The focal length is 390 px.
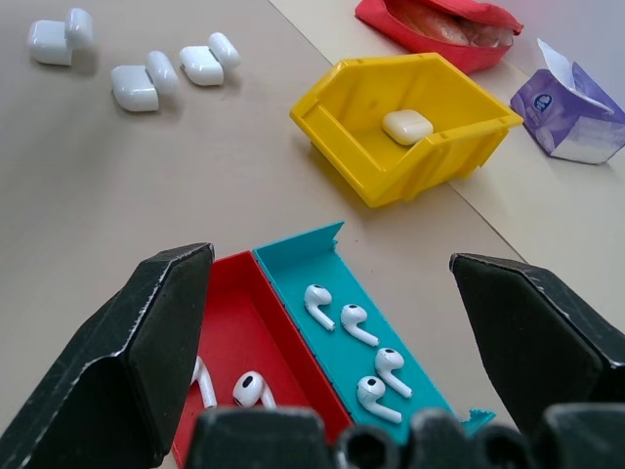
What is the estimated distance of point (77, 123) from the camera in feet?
0.939

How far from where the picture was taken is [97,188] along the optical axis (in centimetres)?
25.2

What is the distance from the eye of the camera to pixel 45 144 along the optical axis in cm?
26.5

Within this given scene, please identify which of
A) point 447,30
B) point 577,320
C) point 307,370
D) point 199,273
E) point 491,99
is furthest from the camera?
point 447,30

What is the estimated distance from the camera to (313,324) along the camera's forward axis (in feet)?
0.745

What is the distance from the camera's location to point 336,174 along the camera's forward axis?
32.8 centimetres

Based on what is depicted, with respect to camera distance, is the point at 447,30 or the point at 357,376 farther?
the point at 447,30

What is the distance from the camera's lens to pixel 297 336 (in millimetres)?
197

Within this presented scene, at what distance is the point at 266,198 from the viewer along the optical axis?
0.288 meters

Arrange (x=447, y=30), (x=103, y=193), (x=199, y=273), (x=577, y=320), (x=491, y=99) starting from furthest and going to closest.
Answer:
(x=447, y=30), (x=491, y=99), (x=103, y=193), (x=199, y=273), (x=577, y=320)

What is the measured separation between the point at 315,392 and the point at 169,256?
13.8cm

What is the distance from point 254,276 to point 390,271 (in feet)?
0.347

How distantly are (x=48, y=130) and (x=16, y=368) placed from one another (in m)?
0.177

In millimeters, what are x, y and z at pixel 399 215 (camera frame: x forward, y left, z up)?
(318, -76, 16)

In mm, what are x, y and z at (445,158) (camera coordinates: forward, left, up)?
(302, -109, 60)

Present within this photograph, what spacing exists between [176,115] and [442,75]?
26.1cm

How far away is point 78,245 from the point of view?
222 mm

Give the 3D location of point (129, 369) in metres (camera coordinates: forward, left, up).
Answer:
(0.057, 0.027, -0.020)

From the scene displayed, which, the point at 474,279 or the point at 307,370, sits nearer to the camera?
the point at 474,279

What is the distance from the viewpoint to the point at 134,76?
309 mm

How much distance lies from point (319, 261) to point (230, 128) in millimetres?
151

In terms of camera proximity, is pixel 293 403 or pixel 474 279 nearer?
pixel 474 279

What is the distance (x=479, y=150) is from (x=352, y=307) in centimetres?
20.7
